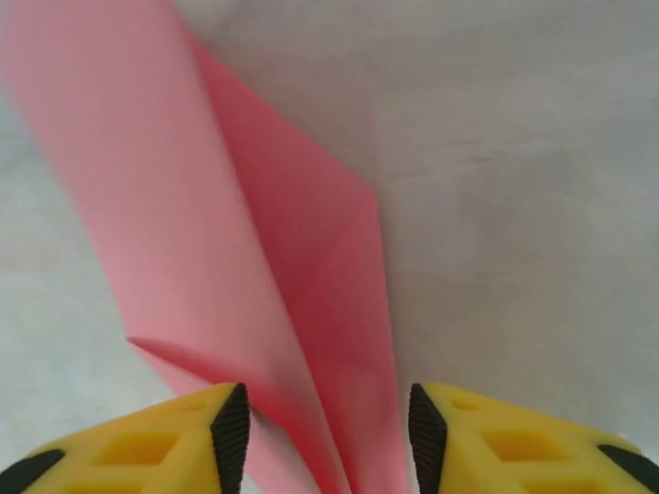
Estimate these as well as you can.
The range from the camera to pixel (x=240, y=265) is 125 mm.
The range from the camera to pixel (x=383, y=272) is 109 mm.
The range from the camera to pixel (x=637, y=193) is 87 mm.
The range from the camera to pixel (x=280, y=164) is 116 mm.
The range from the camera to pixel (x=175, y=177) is 131 mm.
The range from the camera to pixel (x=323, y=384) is 118 mm.
